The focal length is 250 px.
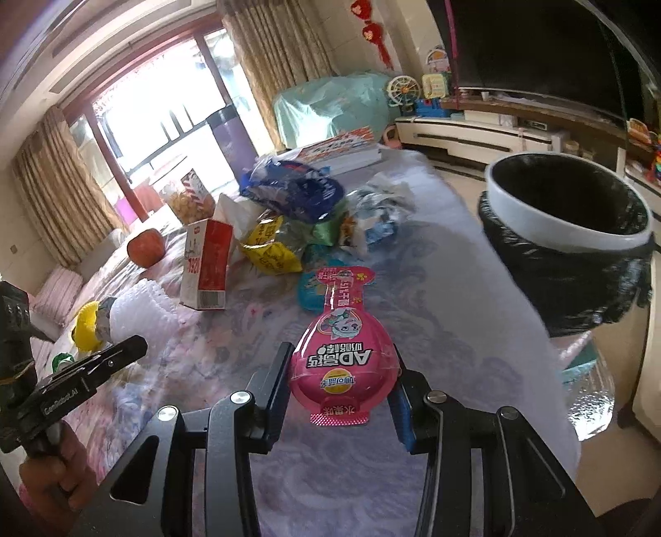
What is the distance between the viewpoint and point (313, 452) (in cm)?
10.4

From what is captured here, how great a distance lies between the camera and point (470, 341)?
4.65 inches

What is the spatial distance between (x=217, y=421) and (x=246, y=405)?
0.039 feet

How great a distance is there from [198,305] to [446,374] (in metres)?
0.194

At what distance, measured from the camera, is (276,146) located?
79.14 inches

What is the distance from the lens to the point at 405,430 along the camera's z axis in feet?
0.233

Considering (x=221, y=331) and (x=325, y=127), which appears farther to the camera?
(x=325, y=127)

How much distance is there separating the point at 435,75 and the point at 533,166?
1.505 metres

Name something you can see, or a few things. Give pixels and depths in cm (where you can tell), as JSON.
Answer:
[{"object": "pink AD drink pouch", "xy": [343, 351], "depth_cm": 9.2}, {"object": "black liner", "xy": [566, 219]}, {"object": "blue bag", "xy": [293, 186], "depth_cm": 17.4}]

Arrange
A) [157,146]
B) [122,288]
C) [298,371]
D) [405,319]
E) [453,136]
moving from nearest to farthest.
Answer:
[298,371] → [405,319] → [122,288] → [453,136] → [157,146]

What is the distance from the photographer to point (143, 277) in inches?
14.67

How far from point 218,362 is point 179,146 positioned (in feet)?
10.872

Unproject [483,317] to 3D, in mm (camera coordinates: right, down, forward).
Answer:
(83, 19, 125)

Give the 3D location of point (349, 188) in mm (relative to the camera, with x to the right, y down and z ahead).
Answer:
(17, -119, 307)

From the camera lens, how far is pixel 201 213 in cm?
43.6

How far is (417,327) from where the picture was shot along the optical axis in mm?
137

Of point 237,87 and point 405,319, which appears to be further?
point 237,87

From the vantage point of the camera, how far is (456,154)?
1222mm
